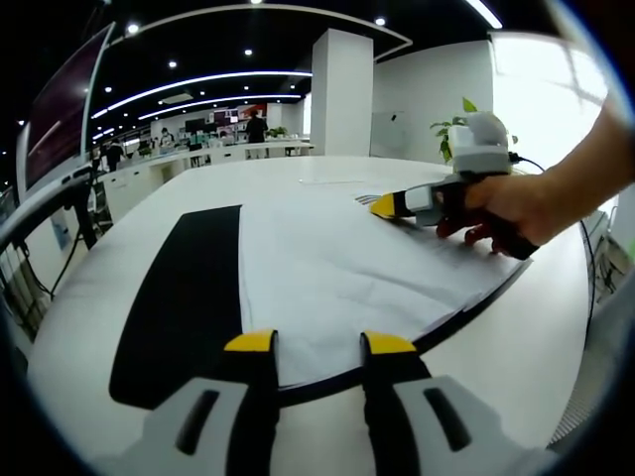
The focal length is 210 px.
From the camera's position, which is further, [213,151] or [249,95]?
[249,95]

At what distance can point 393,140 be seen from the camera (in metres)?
3.015

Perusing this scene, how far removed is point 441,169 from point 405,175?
0.548 m

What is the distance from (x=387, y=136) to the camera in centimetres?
309.5

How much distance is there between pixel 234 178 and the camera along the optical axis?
54.2cm

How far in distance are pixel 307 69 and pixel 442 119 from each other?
3.529m

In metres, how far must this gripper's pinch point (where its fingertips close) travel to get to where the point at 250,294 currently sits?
0.071

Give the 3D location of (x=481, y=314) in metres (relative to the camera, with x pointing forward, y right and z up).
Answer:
(0.127, 0.136, -0.065)

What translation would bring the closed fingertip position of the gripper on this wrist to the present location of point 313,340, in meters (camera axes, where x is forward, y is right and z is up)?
(0.002, -0.008, -0.005)

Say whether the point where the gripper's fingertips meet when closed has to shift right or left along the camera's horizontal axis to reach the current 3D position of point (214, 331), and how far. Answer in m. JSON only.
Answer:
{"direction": "left", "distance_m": 0.075}

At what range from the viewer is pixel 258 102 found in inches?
216.10

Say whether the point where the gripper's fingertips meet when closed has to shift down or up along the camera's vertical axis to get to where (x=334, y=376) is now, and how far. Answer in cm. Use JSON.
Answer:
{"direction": "down", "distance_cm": 1.9}

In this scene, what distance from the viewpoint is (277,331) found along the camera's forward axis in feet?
0.388

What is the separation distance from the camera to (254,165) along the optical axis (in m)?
0.767

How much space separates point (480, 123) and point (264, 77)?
6.407 meters

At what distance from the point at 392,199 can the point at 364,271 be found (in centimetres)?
10.6

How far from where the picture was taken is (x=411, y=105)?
8.251ft

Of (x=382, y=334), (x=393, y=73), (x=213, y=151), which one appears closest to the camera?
(x=382, y=334)

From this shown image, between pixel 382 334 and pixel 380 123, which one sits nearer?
pixel 382 334

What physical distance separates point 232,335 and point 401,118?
138.78 inches

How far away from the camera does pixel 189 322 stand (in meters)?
0.122

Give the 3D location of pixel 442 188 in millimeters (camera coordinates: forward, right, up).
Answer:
(182, 124, 50)

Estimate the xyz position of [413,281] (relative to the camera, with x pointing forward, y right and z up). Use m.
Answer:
(0.160, 0.078, -0.036)

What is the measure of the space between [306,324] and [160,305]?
125 mm

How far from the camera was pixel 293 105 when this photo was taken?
5840mm

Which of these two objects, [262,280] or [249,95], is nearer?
[262,280]

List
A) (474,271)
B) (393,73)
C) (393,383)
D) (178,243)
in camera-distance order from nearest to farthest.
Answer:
(393,383) → (474,271) → (178,243) → (393,73)
